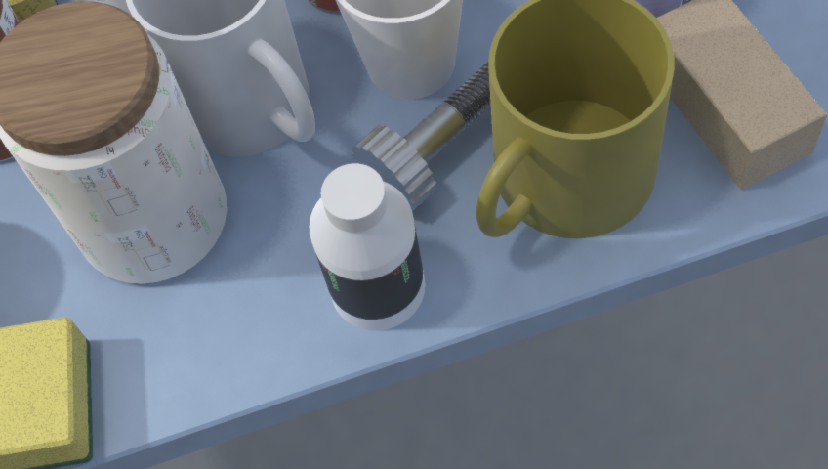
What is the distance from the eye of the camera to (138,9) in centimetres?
66.0

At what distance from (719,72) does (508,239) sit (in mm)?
145

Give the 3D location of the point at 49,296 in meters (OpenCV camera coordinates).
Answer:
(-0.202, 0.034, 0.698)

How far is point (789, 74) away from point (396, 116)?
0.220 m

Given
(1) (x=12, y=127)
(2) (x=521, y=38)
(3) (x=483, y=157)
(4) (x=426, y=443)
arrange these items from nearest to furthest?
1. (1) (x=12, y=127)
2. (2) (x=521, y=38)
3. (3) (x=483, y=157)
4. (4) (x=426, y=443)

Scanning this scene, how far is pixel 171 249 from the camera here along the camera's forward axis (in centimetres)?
66.7

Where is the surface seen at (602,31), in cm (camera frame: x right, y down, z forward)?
(9.9, -10.6, 66.0)

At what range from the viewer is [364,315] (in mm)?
654

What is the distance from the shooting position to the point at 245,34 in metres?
0.639

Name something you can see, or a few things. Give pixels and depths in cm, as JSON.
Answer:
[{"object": "mug", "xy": [575, 93], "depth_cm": 71.6}, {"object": "bolt", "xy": [423, 141], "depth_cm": 68.5}]

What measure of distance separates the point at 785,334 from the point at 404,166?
96.2 centimetres

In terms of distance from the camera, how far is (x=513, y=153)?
0.610 m

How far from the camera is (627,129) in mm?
596

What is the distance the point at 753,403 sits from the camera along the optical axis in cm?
146.7

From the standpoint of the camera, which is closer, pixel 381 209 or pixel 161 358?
pixel 381 209

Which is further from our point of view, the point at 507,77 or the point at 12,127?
the point at 507,77

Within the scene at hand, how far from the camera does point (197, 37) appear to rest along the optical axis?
630 mm

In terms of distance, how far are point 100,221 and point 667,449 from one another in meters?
0.973
